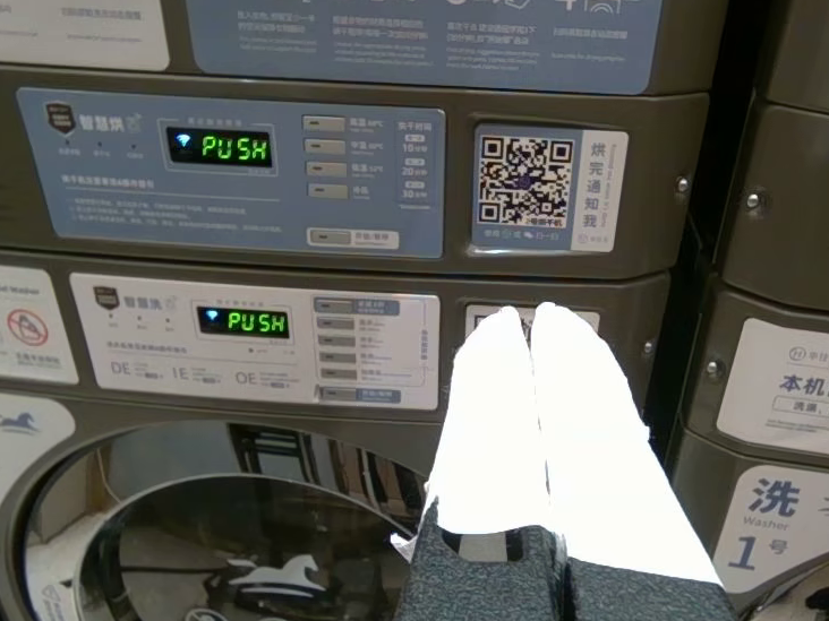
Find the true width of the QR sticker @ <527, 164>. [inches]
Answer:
2.5 inches
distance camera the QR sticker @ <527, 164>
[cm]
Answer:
Depth: 49.2 centimeters.
